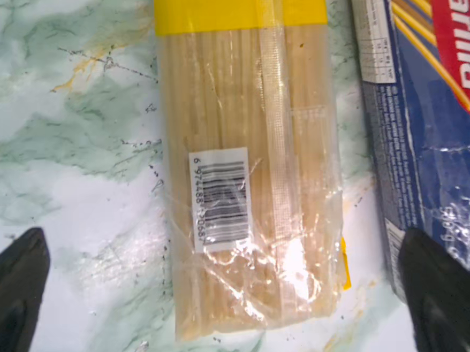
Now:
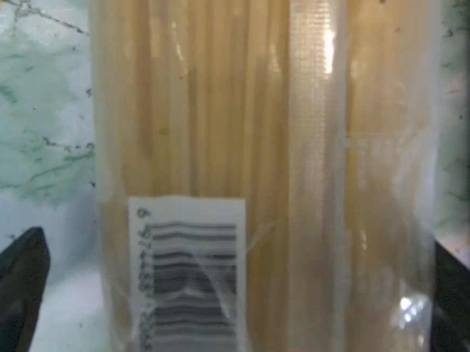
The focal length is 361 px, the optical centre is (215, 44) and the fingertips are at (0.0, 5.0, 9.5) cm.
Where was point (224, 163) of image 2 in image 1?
[235, 130]
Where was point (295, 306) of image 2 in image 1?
[276, 198]
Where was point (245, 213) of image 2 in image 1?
[247, 154]
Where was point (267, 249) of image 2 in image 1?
[259, 171]
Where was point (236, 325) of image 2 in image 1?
[247, 214]
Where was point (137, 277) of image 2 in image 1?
[195, 196]
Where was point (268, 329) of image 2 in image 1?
[263, 213]
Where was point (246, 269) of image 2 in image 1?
[249, 183]
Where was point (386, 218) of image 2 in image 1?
[314, 149]
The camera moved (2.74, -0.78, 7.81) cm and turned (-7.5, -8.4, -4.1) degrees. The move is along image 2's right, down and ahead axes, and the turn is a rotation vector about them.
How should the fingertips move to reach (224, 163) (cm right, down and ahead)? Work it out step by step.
In image 1: (235, 130)
Lens distortion: small
Corrected for the turn = (235, 130) rotated by (7.5, 8.4, 4.1) degrees = (283, 85)
Parallax in y = 85 - 163 = -78 px
Pixels from centre = 85 - 44 = 41 px
Depth = (focal length * move down - pixels from centre * move ahead) / parallax = (361 * (-0.78) - 41 * 7.81) / (-78) = (-281.58 - 320.21) / (-78) = -601.79 / (-78) = 7.7 cm
Right of the camera = (x - centre x) * depth / focal length = (224 - 215) * 7.7 / 361 = 0.2 cm
Down from the camera = (y - centre y) * depth / focal length = (163 - 44) * 7.7 / 361 = 2.5 cm
Offset = (right, down, depth) - fingertips = (0.2, 2.5, 7.7) - (0.0, 5.0, 9.5) = (0.2, -2.5, -1.8) cm
Between the fingers? no
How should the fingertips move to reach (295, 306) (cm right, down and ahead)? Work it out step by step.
In image 1: (276, 198)
Lens distortion: small
Corrected for the turn = (276, 198) rotated by (7.5, 8.4, 4.1) degrees = (318, 155)
Parallax in y = 155 - 306 = -151 px
Pixels from centre = 155 - 44 = 111 px
Depth = (focal length * move down - pixels from centre * move ahead) / parallax = (361 * (-0.78) - 111 * 7.81) / (-151) = (-281.58 - 866.91) / (-151) = -1148.49 / (-151) = 7.6 cm
Right of the camera ~ 1.7 cm
Down from the camera ~ 5.2 cm
Offset = (right, down, depth) - fingertips = (1.7, 5.2, 7.6) - (0.0, 5.0, 9.5) = (1.7, 0.2, -1.9) cm
Between the fingers? yes
